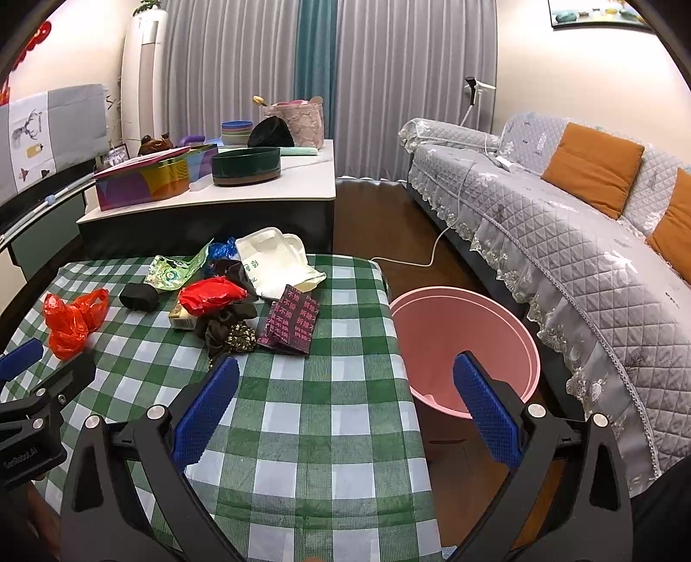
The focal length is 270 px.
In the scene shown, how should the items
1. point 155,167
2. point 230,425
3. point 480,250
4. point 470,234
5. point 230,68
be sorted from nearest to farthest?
point 230,425 → point 155,167 → point 480,250 → point 470,234 → point 230,68

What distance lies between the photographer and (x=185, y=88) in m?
1.511

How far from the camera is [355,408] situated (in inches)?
8.56

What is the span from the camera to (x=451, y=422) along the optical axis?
0.253 meters

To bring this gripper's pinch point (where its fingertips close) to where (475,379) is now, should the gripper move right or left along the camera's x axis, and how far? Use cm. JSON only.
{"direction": "right", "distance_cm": 4.7}

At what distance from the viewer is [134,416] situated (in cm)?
17.4

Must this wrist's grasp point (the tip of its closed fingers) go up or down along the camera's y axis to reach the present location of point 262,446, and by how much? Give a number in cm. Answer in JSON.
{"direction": "down", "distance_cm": 9.7}

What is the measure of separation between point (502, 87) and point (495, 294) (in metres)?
2.034

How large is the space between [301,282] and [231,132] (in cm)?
75.1

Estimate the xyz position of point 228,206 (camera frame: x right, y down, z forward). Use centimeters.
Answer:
(-18.4, -12.1, 37.7)

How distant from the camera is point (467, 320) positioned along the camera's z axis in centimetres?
43.6

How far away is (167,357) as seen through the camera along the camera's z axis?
24.2cm

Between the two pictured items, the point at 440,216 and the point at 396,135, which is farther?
the point at 396,135

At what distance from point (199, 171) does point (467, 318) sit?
61.2 cm

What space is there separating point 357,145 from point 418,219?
41.05 inches

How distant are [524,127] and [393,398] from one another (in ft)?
6.166

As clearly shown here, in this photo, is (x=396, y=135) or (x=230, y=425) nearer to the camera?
(x=230, y=425)

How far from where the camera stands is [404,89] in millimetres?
1726

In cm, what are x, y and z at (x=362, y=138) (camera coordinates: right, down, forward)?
(14.2, -122.2, 199.9)

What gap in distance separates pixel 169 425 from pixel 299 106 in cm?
95.2

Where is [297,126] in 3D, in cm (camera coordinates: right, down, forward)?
(-16.4, -53.9, 78.1)

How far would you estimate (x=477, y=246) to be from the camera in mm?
815

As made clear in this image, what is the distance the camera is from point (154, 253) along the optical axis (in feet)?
1.342

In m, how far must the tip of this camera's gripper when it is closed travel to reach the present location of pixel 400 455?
0.122

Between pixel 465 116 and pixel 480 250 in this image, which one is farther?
pixel 465 116

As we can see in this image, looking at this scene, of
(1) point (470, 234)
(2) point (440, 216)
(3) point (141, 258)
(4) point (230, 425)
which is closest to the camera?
(4) point (230, 425)

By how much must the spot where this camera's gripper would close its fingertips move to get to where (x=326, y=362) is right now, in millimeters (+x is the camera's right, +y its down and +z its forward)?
(-20, 43, 131)
